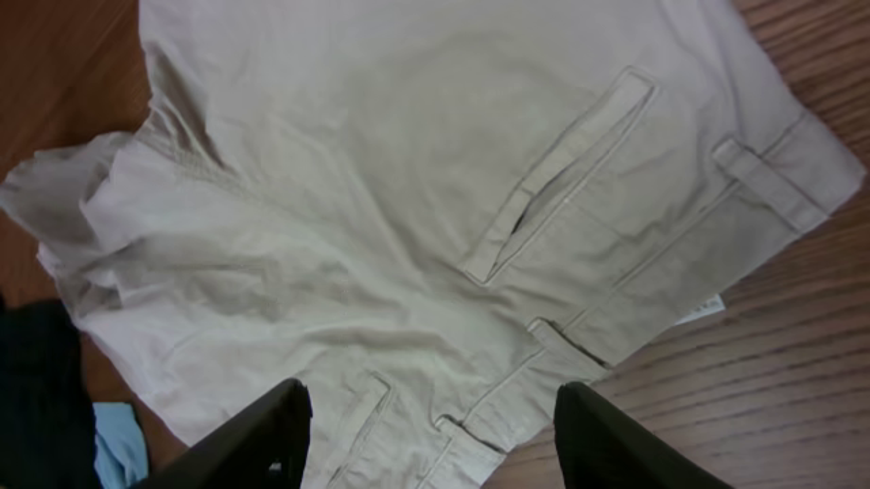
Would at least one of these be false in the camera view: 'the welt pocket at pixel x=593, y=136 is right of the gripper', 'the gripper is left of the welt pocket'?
No

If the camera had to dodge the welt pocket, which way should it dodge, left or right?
Left

